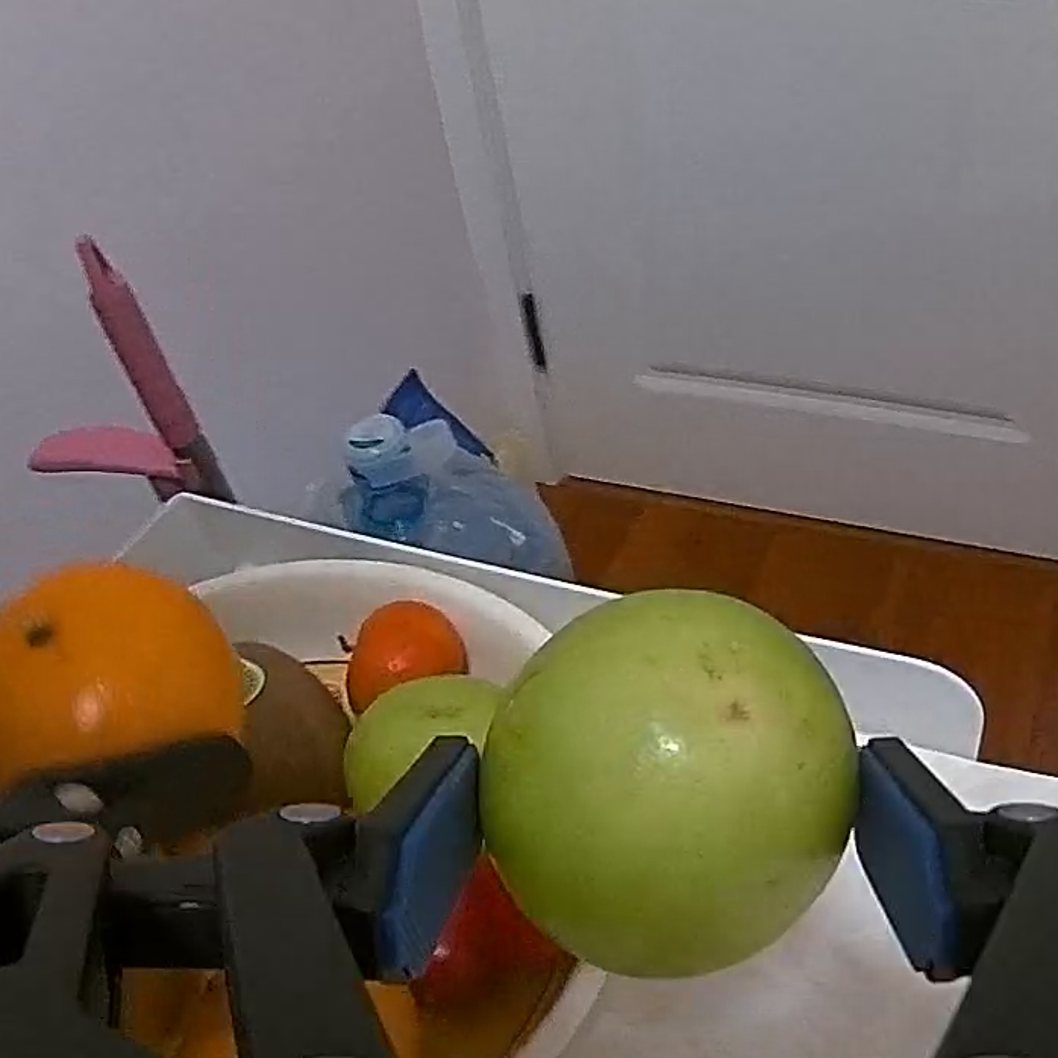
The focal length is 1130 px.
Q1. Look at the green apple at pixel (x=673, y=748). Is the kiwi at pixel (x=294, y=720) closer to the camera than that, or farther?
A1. farther

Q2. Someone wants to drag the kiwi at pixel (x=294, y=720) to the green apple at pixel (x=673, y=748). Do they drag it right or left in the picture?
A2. right

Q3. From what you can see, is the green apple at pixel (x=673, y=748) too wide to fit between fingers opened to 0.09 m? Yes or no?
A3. No

